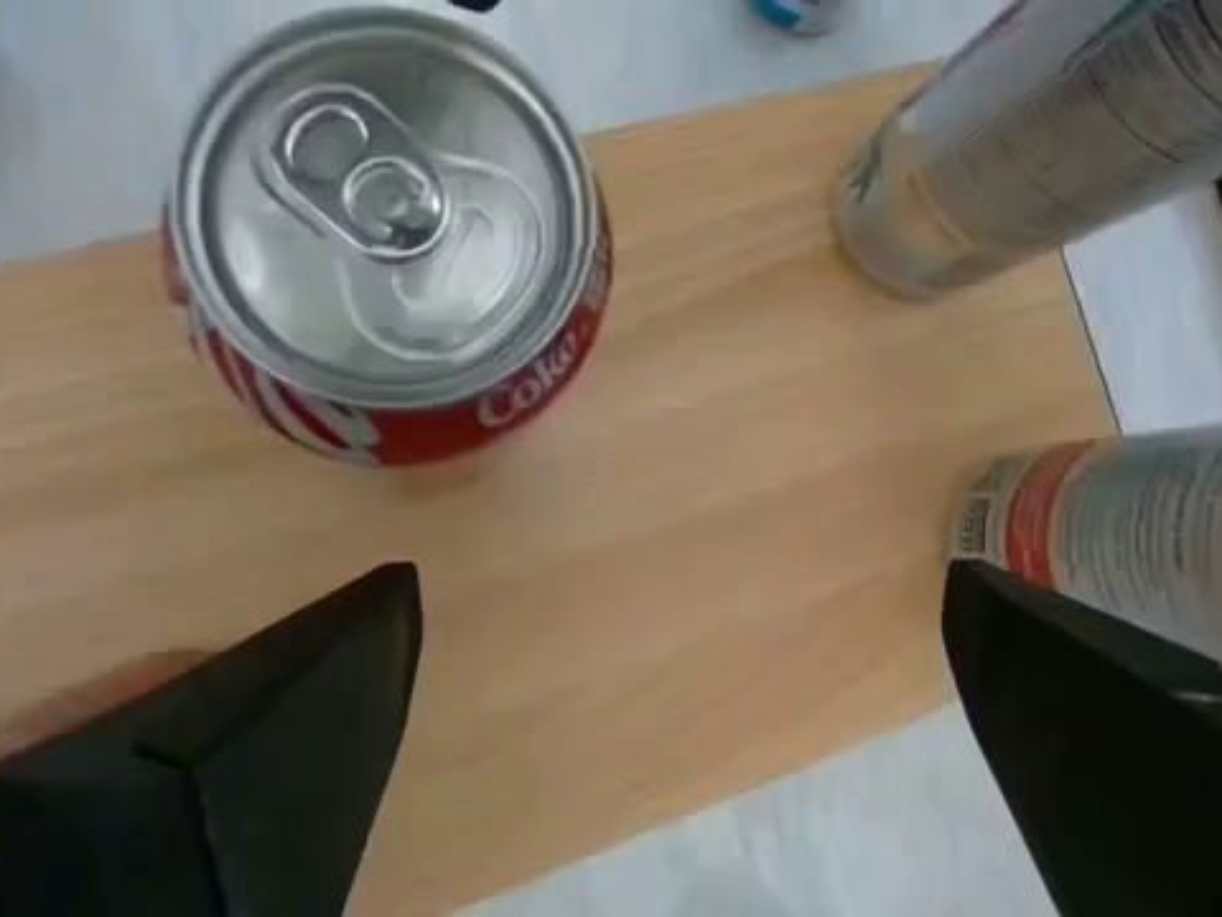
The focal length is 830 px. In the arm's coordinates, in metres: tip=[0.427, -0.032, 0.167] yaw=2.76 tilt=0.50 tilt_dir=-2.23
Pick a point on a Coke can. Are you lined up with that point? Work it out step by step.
Coke can: at (388, 243)
Where the gripper would land: (581, 576)
Error right in the image ≈ -0.040 m
Error up in the image ≈ 0.046 m
Image right, in the arm's axes = (cos(yaw), sin(yaw)) = (cos(2.76), sin(2.76)) = (-0.928, 0.372)
Image up, in the arm's axes = (-sin(yaw), cos(yaw)) = (-0.372, -0.928)
Move = error right × image right + error up × image up = -0.040 × (-0.928, 0.372) + 0.046 × (-0.372, -0.928) = (0.020, -0.058) m
New position = tip + move = (0.427, -0.032) + (0.020, -0.058) = (0.447, -0.090) m
Length of the move = √(0.020² + (-0.058)²) = 0.061 m
Lined up (within 0.02 m)? 0.061 ≥ 0.02, so no
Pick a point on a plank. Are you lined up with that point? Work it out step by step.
Plank: at (642, 587)
Where the gripper would land: (581, 576)
Error right in the image ≈ 0.017 m
Error up in the image ≈ -0.003 m
Image right, in the arm's axes = (cos(yaw), sin(yaw)) = (cos(2.76), sin(2.76)) = (-0.928, 0.372)
Image up, in the arm's axes = (-sin(yaw), cos(yaw)) = (-0.372, -0.928)
Move = error right × image right + error up × image up = 0.017 × (-0.928, 0.372) + (-0.003) × (-0.372, -0.928) = (-0.015, 0.009) m
New position = tip + move = (0.427, -0.032) + (-0.015, 0.009) = (0.412, -0.023) m
Length of the move = √((-0.015)² + 0.009²) = 0.017 m
Lined up (within 0.02 m)? 0.017 < 0.02, so yes
